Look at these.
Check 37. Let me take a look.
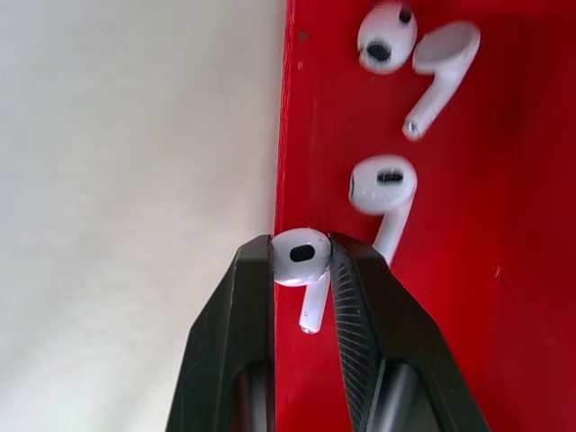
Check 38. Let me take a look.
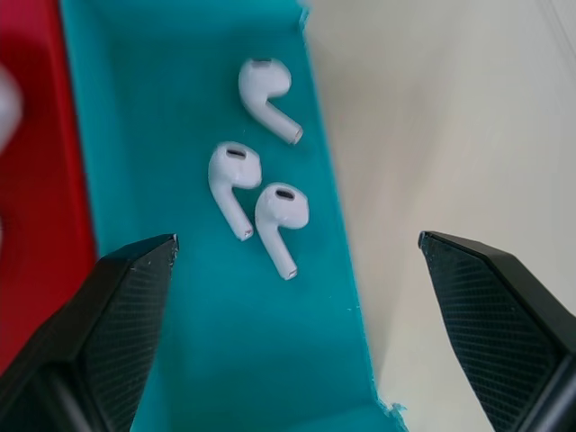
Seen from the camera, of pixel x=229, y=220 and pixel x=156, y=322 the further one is pixel x=229, y=220.
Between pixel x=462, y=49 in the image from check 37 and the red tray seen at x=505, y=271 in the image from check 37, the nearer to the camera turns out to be pixel x=462, y=49 in the image from check 37.
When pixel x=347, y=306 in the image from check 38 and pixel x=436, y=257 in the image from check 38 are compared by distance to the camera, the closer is pixel x=436, y=257 in the image from check 38.
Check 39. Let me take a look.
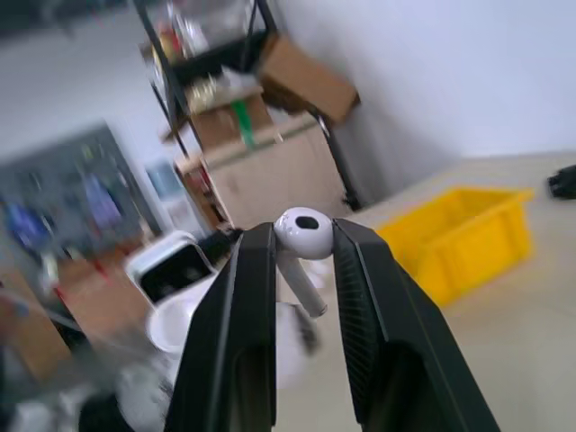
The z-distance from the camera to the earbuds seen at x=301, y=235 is 9.6 centimeters.
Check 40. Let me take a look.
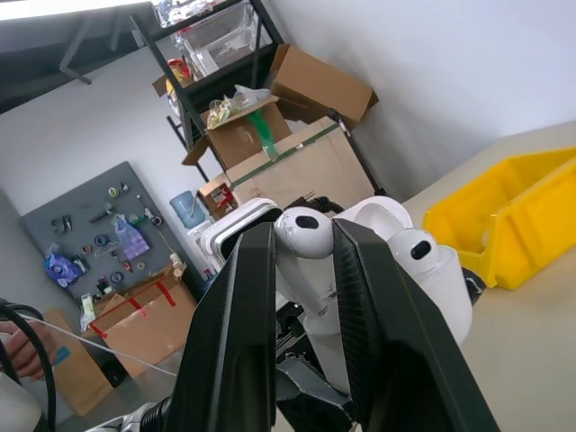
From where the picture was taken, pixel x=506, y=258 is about 33.8 centimeters away.
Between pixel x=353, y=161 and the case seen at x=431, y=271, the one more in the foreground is the case seen at x=431, y=271.
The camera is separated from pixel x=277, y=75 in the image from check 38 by 14.5 centimeters.
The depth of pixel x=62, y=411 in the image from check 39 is 29.3 centimeters.
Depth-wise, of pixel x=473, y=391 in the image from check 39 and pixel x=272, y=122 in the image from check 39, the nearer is pixel x=473, y=391 in the image from check 39.
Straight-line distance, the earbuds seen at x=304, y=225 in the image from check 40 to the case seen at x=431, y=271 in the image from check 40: 3.9 centimeters.
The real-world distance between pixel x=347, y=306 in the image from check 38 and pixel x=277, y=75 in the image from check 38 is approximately 10.0 centimeters.
